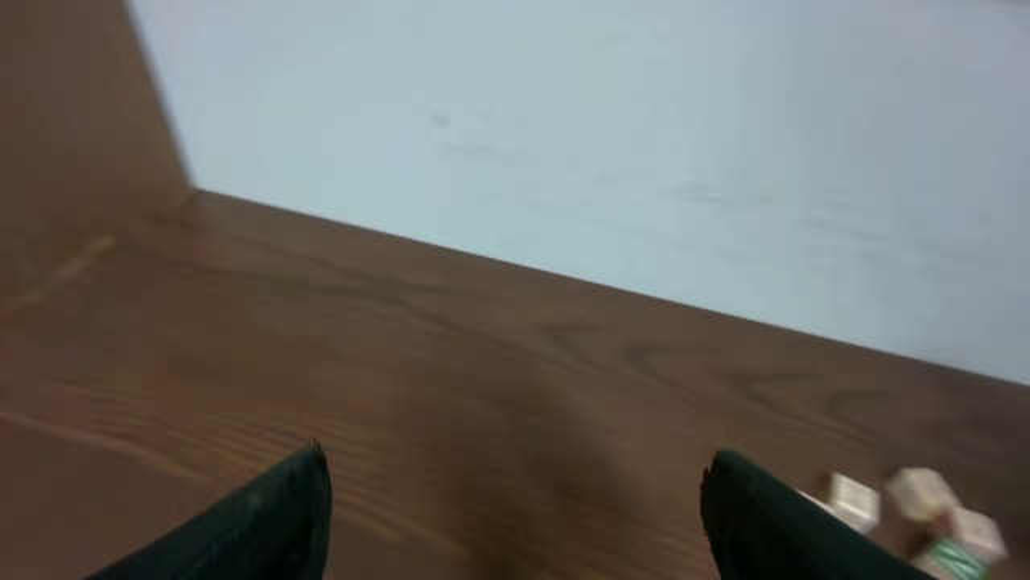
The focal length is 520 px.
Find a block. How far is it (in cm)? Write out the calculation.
Location: (921, 492)
Edge pixels: (900, 509), (943, 478)
Size in the image = √((943 - 900)² + (509 - 478)²) = 53 px
Real size ≈ 4.4 cm
Distance = focal length × real size / size in the image = 520 × 4.4 / 53 = 43.2 cm
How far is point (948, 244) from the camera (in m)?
0.505
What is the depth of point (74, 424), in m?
0.436
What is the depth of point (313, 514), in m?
0.091
